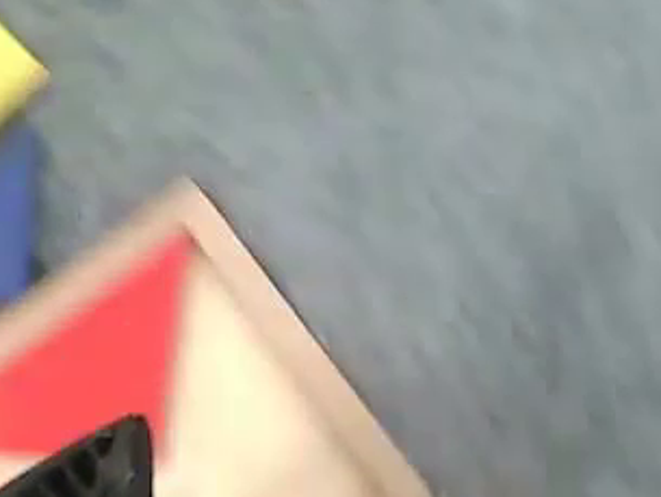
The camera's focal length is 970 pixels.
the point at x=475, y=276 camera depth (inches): 12.5
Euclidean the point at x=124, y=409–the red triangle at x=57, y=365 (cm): 2.3
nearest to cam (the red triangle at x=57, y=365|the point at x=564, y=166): red triangle at x=57, y=365
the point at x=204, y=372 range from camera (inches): 11.1
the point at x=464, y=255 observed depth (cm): 31.7
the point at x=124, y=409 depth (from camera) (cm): 26.8
